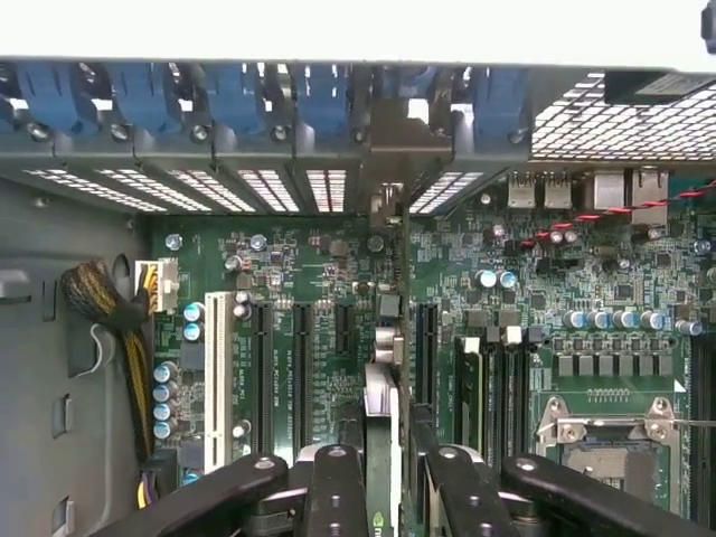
How far away does point (619,291) sit from the point where this was shot in mm?
=> 225 millimeters.
Work out how far point (231,210) is from point (185,242). Answer in mm.
=> 33 millimeters.
Point (361,87) closer than 200 millimeters to the lens?
=> Yes.
is point (497,99) nearer to camera compared to point (185,242)
=> Yes.
Find the distance between point (231,210) and the camera. Answer in mm.
=> 205 millimeters.
